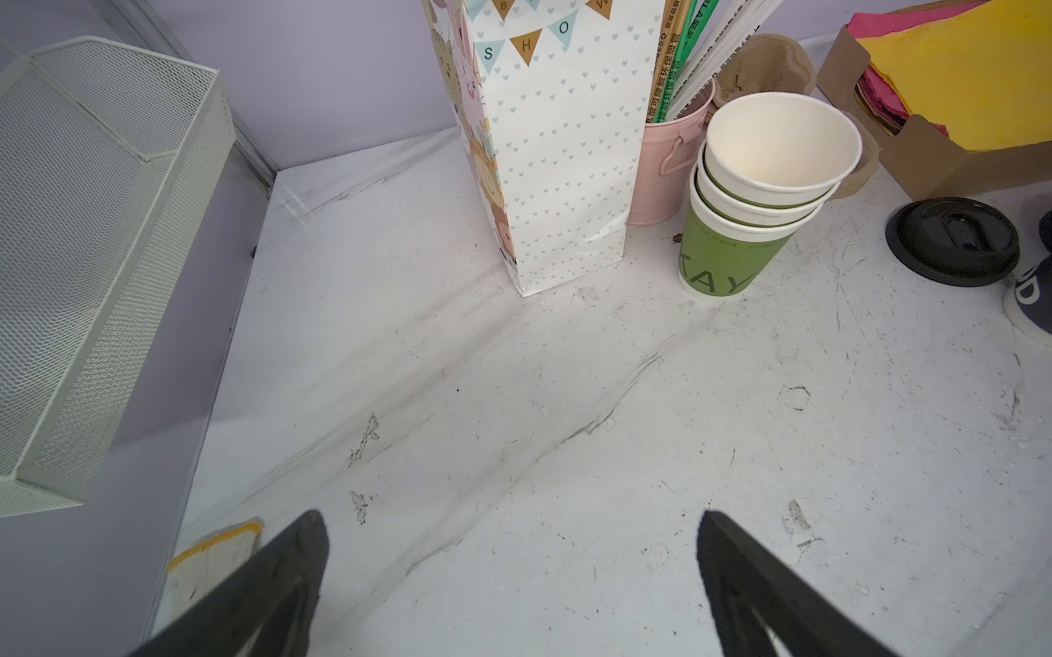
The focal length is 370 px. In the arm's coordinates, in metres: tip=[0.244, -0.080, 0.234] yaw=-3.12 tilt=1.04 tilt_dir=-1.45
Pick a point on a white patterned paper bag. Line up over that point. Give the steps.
White patterned paper bag: pixel (545, 64)
Spot straight below the gripper: (561, 561)
Gap right in the image: about 0.022 m (as if seen from straight overhead; perspective puts the point's pixel left of the landing spot)
Gap up in the image: about 0.227 m
Image right, in the arm's axes = (cos(yaw), sin(yaw)) = (cos(-3.12), sin(-3.12)) = (-1.000, -0.022)
Image up, in the arm's axes = (-sin(yaw), cos(yaw)) = (0.022, -1.000)
Move = gap right * image right + gap up * image up = 0.022 * (-1.000, -0.022) + 0.227 * (0.022, -1.000) = (-0.017, -0.227) m
Goal = tip + move = (0.244, -0.080) + (-0.017, -0.227) = (0.227, -0.307) m
Distance to move = sqrt((-0.017)^2 + (-0.227)^2) = 0.228 m
Lined up before moving (within 0.02 m)? 0.228 >= 0.02, so no
